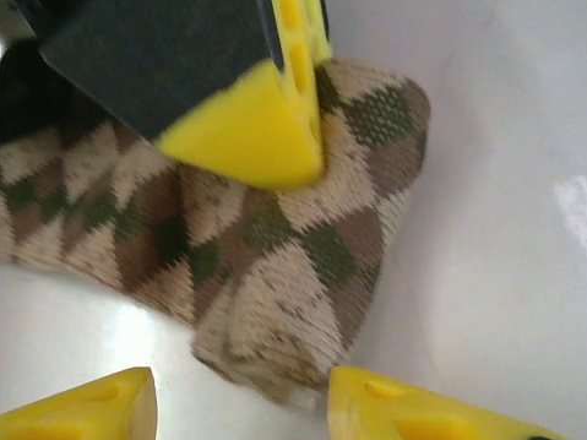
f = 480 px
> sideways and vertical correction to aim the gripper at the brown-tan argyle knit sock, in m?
right: 0.007 metres, up: 0.013 metres
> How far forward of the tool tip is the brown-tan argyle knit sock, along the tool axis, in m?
about 0.022 metres
